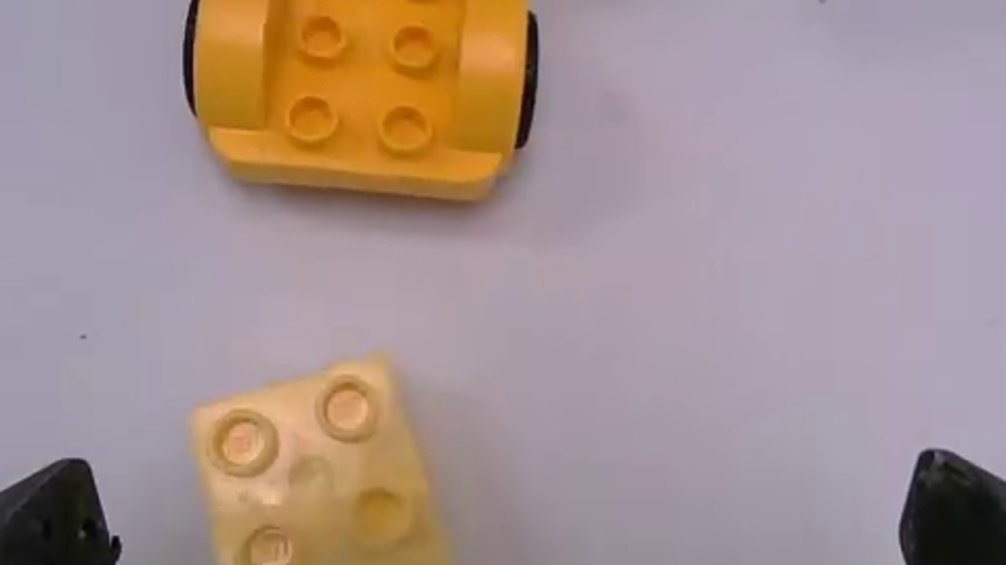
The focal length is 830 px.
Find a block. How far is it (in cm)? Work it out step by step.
Pixel: (328, 536)
Edges: (219, 564), (433, 501)
Size in pixels = sqrt((433 - 219)**2 + (564 - 501)**2) = 223 px
True size ~ 3.1 cm
Depth = focal length * true size / size in pixels = 830 * 3.1 / 223 = 11.5 cm
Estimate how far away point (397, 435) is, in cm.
12.6
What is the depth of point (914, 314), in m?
0.165
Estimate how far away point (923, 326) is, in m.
0.164
